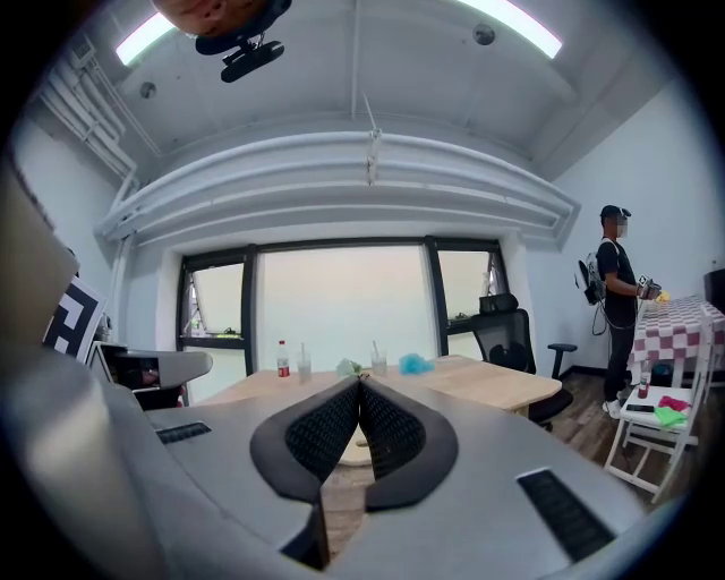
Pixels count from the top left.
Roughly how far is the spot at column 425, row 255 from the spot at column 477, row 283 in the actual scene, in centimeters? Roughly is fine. approx. 76cm
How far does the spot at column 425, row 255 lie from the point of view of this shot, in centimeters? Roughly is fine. approx. 155cm
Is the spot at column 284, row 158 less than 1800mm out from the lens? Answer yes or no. yes
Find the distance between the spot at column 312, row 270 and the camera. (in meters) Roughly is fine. approx. 1.46m
